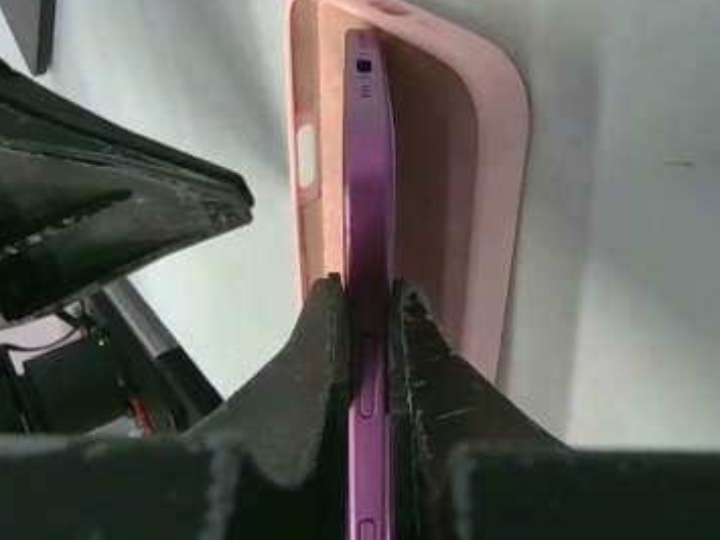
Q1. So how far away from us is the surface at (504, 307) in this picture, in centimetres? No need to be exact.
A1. It's about 18 centimetres away.

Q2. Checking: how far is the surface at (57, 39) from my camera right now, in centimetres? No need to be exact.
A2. Looks like 44 centimetres.

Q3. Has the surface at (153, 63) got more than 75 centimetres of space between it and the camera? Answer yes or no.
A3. no

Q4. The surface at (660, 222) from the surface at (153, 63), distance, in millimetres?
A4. The distance is about 243 millimetres.

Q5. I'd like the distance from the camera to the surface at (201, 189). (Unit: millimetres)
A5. It's about 235 millimetres away.

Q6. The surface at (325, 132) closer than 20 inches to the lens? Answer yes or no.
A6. yes

